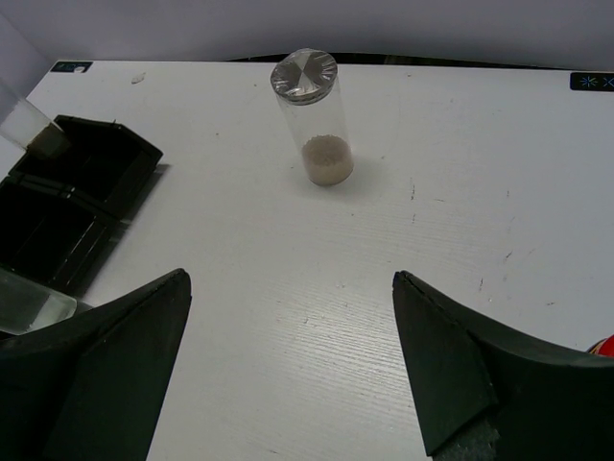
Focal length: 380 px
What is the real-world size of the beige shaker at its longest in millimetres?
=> It's about 163mm long.
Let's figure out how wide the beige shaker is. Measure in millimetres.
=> It measures about 62mm.
